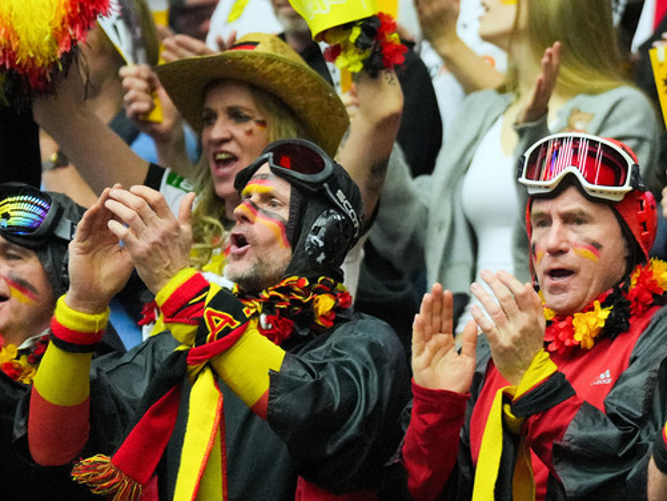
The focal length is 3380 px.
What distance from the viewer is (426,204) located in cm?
1257

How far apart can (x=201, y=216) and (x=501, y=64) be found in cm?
299

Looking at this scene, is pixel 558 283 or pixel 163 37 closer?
pixel 558 283

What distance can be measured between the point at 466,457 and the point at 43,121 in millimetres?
3150

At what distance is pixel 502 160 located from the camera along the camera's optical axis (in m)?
12.2

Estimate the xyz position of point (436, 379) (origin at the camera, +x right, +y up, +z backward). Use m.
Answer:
(0.26, -0.33, -8.66)

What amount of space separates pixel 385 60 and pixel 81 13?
982 mm

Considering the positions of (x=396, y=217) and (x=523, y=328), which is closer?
(x=523, y=328)

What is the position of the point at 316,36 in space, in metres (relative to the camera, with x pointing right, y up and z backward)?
(-0.05, 0.67, -10.53)

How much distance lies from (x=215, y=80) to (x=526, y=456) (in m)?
3.14

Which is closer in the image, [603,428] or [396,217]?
[603,428]

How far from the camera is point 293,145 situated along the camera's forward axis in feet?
31.8

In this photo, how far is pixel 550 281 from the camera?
952cm

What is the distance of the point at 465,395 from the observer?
863cm

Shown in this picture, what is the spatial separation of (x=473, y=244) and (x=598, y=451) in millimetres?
3876

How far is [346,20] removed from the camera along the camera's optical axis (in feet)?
34.5

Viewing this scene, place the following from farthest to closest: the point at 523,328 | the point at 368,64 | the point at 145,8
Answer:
the point at 145,8
the point at 368,64
the point at 523,328

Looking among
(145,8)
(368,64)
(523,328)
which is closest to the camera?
(523,328)

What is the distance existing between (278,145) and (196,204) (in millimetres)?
1843

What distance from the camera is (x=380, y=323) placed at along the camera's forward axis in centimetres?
949

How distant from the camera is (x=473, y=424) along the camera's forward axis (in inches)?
368

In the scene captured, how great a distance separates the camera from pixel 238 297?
9.41 meters

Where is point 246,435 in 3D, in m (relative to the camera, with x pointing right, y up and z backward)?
(-0.24, -0.50, -9.21)
